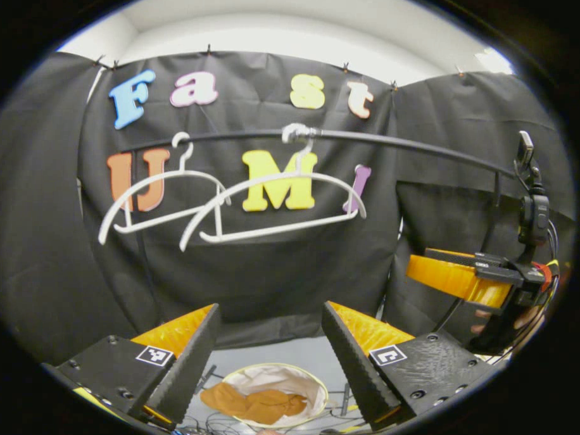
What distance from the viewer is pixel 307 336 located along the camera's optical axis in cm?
121.0

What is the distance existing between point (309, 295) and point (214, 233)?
0.655 metres

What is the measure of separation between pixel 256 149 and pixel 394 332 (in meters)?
0.795

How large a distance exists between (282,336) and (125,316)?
100.8 cm

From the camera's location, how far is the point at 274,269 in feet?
3.023

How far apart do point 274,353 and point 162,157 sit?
1.431 meters

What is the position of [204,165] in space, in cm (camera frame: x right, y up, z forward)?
(-33.1, 23.5, 72.2)

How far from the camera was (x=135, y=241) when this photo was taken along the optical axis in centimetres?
69.5

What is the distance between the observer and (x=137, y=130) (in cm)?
58.4

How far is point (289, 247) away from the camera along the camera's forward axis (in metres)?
0.906

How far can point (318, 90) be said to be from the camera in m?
0.745

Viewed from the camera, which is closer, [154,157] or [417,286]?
[154,157]

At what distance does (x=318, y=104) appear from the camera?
77.0 cm

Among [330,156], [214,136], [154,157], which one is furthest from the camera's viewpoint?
[330,156]

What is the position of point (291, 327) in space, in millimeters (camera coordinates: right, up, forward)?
(24, -799, 1129)

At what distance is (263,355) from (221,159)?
1.331 meters

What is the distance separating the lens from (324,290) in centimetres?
105.7

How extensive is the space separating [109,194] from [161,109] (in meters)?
0.466

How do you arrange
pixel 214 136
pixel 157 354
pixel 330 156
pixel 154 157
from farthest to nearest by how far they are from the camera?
pixel 330 156
pixel 154 157
pixel 214 136
pixel 157 354

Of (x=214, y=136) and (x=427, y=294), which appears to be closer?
(x=214, y=136)

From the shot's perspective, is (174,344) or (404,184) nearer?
(174,344)

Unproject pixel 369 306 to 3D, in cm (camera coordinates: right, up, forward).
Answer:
(48.7, -59.8, 103.6)

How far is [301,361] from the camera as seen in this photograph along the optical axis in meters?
1.019
